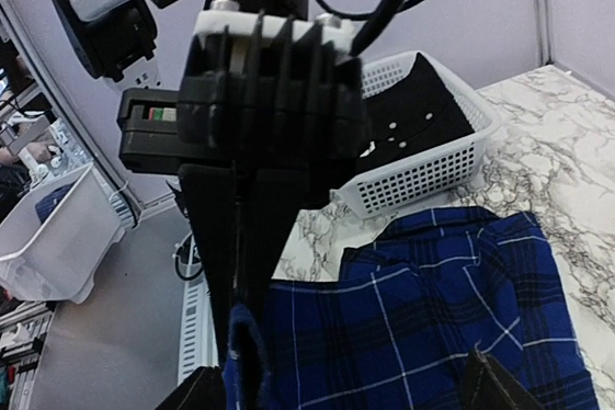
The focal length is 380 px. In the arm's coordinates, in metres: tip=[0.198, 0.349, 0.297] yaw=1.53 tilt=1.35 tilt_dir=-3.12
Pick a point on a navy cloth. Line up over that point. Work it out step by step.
Navy cloth: pixel (361, 354)
Where the gripper would land: below the image
Offset right in the image ≈ -0.048 m
Offset up in the image ≈ 0.142 m
Image right, in the arm's axes = (cos(yaw), sin(yaw)) = (cos(1.53), sin(1.53)) = (0.041, 0.999)
Image up, in the arm's axes = (-sin(yaw), cos(yaw)) = (-0.999, 0.041)
Move = offset right × image right + offset up × image up = -0.048 × (0.041, 0.999) + 0.142 × (-0.999, 0.041) = (-0.144, -0.042) m
Goal = tip + move = (0.198, 0.349) + (-0.144, -0.042) = (0.054, 0.307) m
Distance to move = √((-0.144)² + (-0.042)²) = 0.150 m
Lined up to begin with (within 0.02 m)? 0.150 ≥ 0.02, so no
